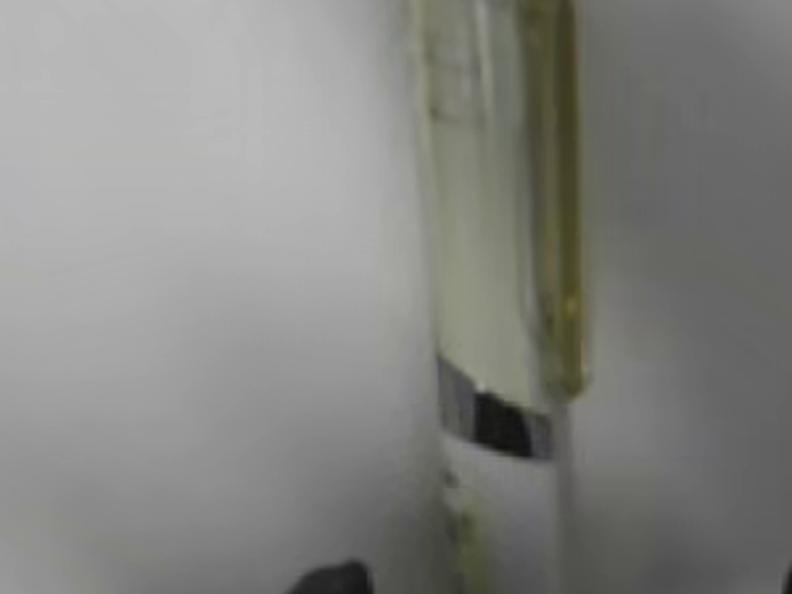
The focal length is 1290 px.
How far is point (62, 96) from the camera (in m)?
0.124
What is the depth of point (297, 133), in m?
0.125
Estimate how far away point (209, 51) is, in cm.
12.3
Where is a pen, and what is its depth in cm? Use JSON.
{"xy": [489, 11], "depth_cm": 11.6}
